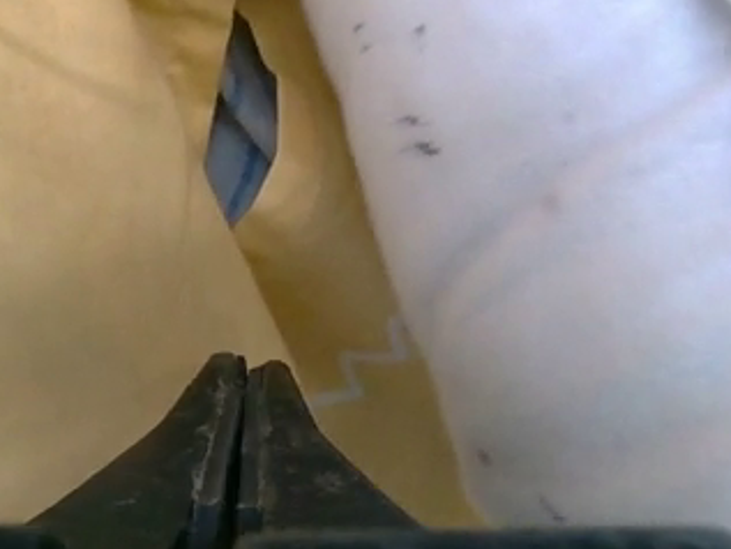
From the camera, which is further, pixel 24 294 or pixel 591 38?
pixel 24 294

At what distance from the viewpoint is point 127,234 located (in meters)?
0.14

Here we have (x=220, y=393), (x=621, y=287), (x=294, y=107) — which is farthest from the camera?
(x=294, y=107)

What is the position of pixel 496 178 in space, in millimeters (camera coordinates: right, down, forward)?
(14, -10, 99)

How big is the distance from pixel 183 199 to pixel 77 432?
0.04 meters

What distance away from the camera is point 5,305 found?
138mm

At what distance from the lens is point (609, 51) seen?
0.09 m

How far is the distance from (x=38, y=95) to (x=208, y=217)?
3.9 centimetres

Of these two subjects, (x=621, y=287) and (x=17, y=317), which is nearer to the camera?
(x=621, y=287)

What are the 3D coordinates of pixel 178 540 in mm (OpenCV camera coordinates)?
(-16, 23, 75)

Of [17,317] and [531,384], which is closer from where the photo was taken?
[531,384]

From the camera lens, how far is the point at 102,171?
0.452ft

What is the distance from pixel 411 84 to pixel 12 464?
0.09m

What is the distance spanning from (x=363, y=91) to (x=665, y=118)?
0.04 m

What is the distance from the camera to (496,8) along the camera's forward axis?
0.315ft

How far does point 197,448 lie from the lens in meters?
0.10

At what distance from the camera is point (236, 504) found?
90mm

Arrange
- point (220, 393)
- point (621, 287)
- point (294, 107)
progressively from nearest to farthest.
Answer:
point (621, 287), point (220, 393), point (294, 107)

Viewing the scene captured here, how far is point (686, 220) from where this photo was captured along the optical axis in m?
0.08

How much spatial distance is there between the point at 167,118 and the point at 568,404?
84 millimetres

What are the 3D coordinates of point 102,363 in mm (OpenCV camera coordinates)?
(-44, 15, 148)

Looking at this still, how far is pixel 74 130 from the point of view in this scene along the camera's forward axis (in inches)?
5.23

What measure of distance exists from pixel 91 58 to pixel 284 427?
63 millimetres
